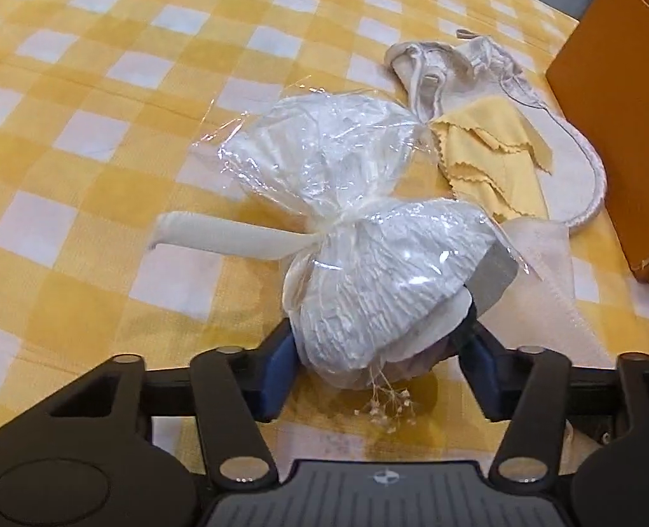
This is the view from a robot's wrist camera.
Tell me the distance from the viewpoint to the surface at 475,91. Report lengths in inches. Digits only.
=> 11.3
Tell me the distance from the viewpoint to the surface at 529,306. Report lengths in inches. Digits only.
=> 7.0
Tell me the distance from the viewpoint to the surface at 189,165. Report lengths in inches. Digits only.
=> 7.9
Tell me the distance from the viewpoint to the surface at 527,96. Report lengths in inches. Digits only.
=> 12.0
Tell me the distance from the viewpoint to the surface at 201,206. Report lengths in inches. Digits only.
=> 7.6
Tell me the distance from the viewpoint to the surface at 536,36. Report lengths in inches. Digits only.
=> 15.7
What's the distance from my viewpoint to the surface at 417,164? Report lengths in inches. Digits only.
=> 9.5
